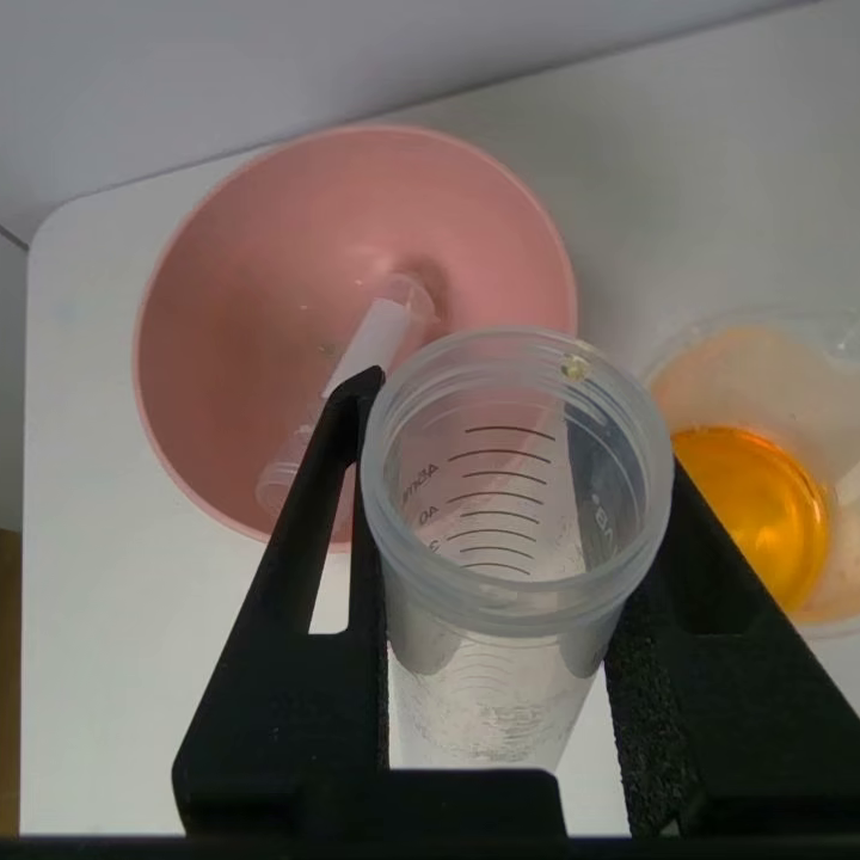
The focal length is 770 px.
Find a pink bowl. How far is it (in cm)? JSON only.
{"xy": [370, 201], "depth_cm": 29.3}
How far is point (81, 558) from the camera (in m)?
0.340
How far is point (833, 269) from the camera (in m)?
0.303
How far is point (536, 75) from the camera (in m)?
0.355
